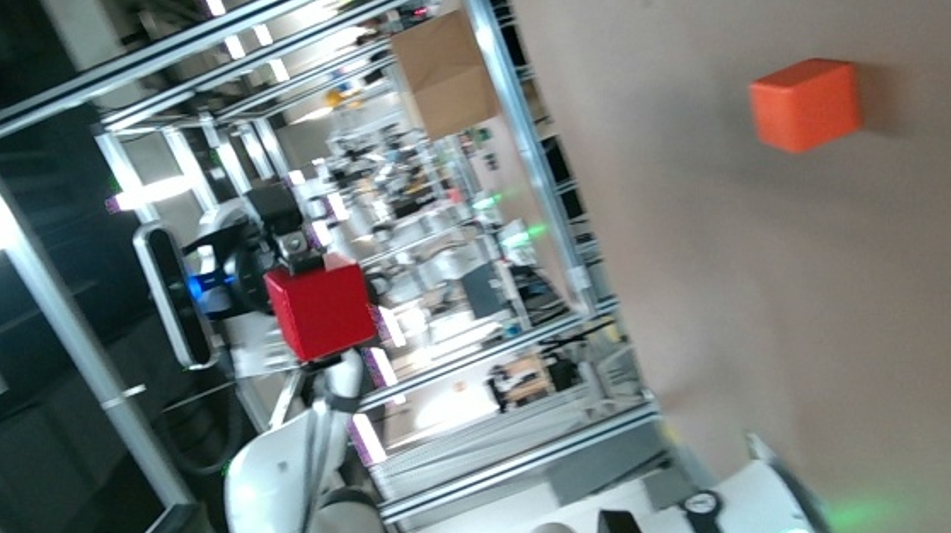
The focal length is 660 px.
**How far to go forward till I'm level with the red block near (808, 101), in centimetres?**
30.9 centimetres.

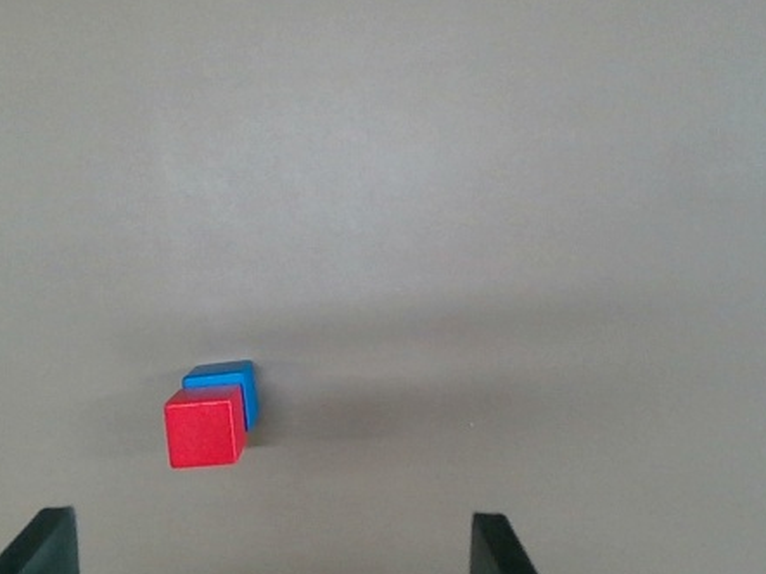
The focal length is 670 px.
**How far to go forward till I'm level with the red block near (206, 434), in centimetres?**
30.7 centimetres.

